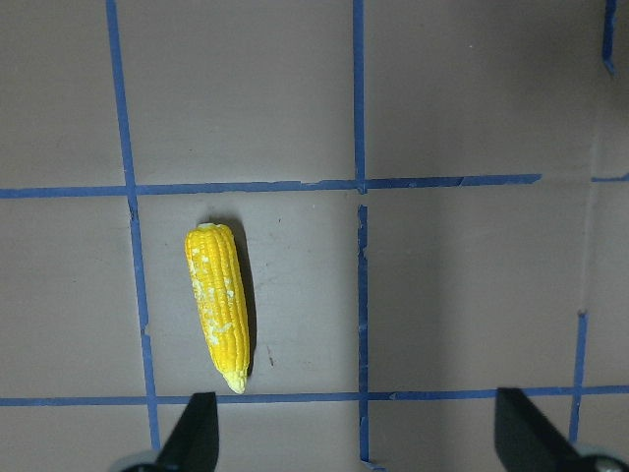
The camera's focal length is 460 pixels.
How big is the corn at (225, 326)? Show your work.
Real size ≈ 18.5 cm
Edges: (205, 224), (238, 392)
Size in pixels = √((238 − 205)² + (392 − 224)²) = 171 px
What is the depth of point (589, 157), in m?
0.462
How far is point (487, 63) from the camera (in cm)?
44.6
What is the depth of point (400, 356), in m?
0.503
